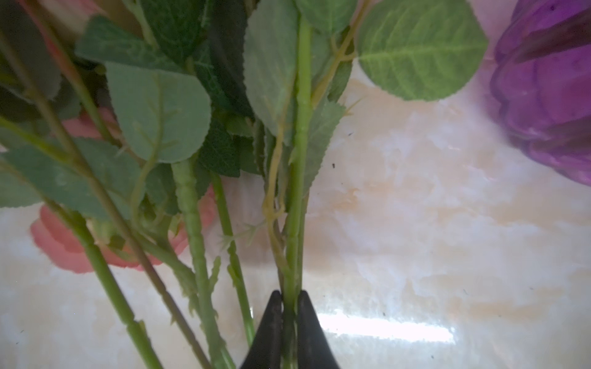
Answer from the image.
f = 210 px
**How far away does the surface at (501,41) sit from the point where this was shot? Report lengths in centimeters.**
approx. 9.6 cm

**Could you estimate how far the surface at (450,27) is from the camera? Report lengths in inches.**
approx. 2.5 in

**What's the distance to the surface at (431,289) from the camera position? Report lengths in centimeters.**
approx. 11.7 cm

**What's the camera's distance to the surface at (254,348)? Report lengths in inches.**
approx. 2.5 in

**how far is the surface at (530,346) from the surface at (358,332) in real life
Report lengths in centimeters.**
approx. 9.2 cm

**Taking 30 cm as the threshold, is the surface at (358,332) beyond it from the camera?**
no

